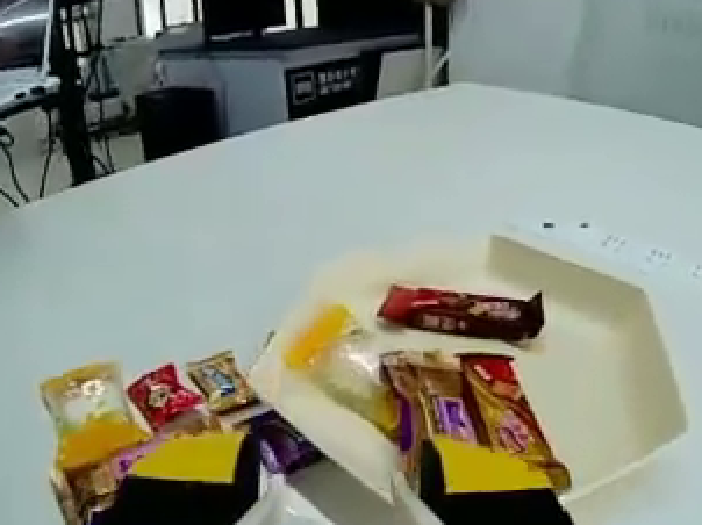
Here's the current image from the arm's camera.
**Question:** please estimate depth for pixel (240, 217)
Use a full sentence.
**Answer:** Seen from the camera, pixel (240, 217) lies at a depth of 449 millimetres.

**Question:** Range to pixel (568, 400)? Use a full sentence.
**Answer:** Pixel (568, 400) sits 228 millimetres from the camera.

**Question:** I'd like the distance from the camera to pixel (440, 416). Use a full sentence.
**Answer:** The distance between the lens and pixel (440, 416) is 192 millimetres.

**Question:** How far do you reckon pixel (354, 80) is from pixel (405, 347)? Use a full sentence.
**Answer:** From pixel (354, 80) to pixel (405, 347) it is 2212 millimetres.

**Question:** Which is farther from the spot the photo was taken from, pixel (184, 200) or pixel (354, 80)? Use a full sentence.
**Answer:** In this photo, of pixel (184, 200) and pixel (354, 80), the more distant one is pixel (354, 80).

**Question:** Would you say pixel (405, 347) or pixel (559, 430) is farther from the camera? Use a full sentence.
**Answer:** For pixel (405, 347) versus pixel (559, 430), the deeper object is pixel (405, 347).

